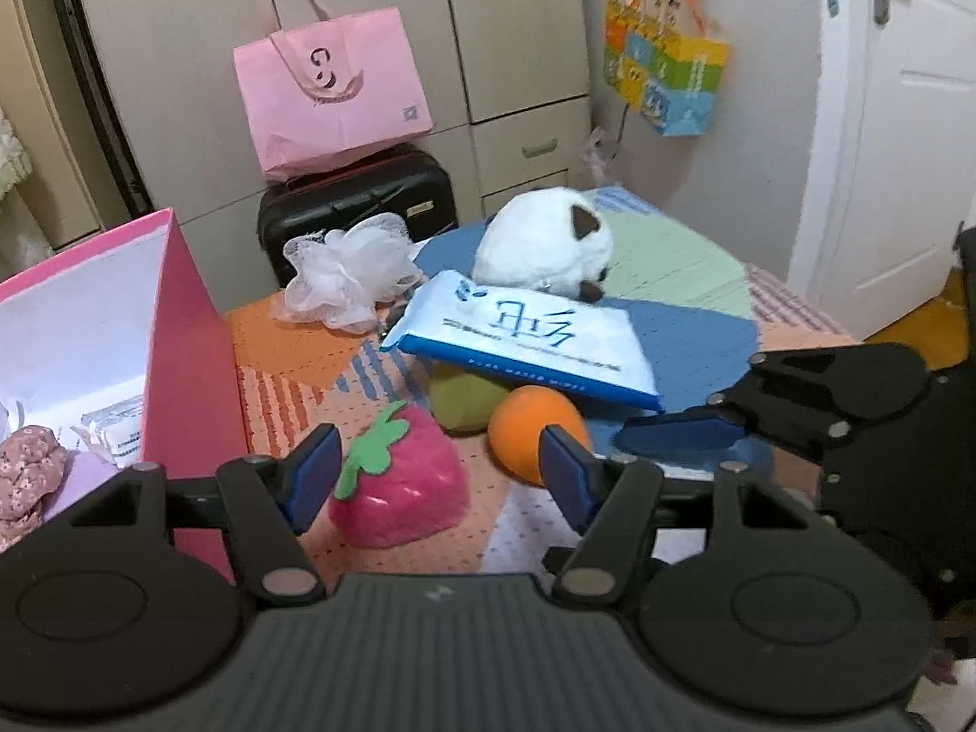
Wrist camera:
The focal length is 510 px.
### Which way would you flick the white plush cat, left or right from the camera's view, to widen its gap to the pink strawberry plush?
Right

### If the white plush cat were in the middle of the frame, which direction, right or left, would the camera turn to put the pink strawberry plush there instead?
Left

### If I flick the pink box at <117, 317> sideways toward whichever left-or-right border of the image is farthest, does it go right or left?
Right

